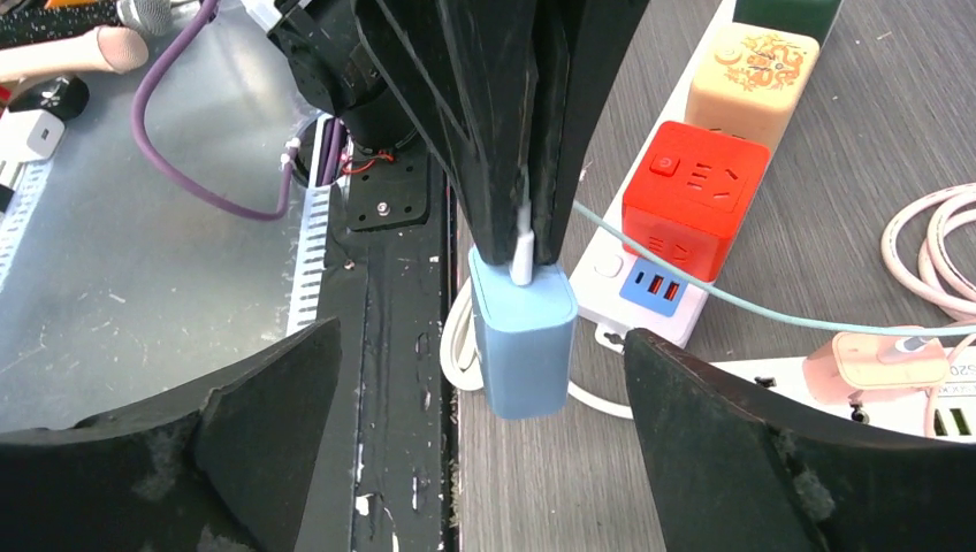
**Suppose you tipped the photo onto its side so its top edge faced right. Which of the white power strip located at (896, 414) or the blue plastic plug adapter located at (523, 316) would sit nearer the left edge?**
The white power strip.

**If your eyes travel up the frame, which of the blue plastic plug adapter located at (523, 316) or the white power strip located at (896, 414) is the final one they meet?**
The blue plastic plug adapter.

**If you number the objects in this photo along a horizontal line so that the blue plastic plug adapter located at (523, 316) gets a smaller number than the white power strip located at (896, 414), do you start counting from the right or left?**
Left.

**If the blue plastic plug adapter located at (523, 316) and the white power strip located at (896, 414) were lined up directly in front of the lens without changing how far each is from it, which would be at least partly hidden, the white power strip located at (896, 414) or the blue plastic plug adapter located at (523, 316)?**
The white power strip.

**Which direction, left or right, would a camera pan that heads toward the white power strip located at (896, 414)?**
Right.

